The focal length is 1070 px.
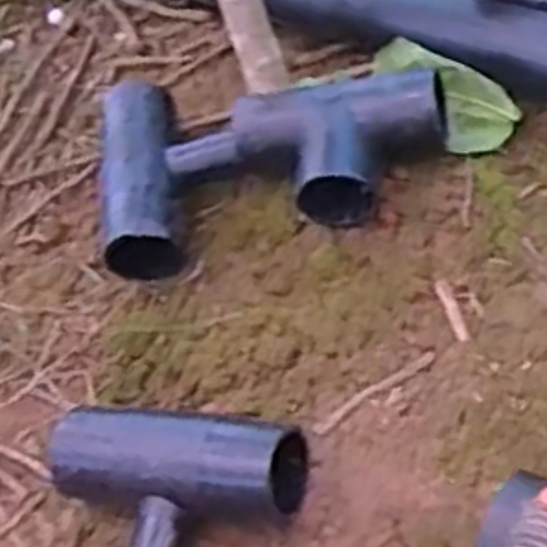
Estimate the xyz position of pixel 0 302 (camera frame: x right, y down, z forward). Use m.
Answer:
(-0.304, 0.032, 1.240)

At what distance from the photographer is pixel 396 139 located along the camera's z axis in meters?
1.130

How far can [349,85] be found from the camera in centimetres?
119.8

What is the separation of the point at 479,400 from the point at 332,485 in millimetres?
160

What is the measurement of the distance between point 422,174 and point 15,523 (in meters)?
0.556

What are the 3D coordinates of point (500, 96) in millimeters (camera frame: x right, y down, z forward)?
(256, -200, 1178)

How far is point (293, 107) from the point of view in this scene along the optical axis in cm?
115.5

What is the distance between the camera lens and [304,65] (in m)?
1.329

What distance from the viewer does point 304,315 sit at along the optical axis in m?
1.113

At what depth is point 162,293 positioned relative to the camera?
118.2 cm

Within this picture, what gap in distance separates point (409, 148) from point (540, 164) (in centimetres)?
15.0

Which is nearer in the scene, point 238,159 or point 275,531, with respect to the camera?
point 275,531

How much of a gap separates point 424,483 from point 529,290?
0.765 ft

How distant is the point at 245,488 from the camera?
35.87 inches

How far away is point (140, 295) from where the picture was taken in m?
1.185

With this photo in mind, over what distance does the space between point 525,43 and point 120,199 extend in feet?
1.630

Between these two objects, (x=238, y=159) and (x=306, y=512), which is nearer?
(x=306, y=512)

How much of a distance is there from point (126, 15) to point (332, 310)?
665 mm

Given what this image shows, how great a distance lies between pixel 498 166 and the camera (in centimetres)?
116.8

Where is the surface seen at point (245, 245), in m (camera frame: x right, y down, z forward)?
(-0.030, -0.032, 1.205)
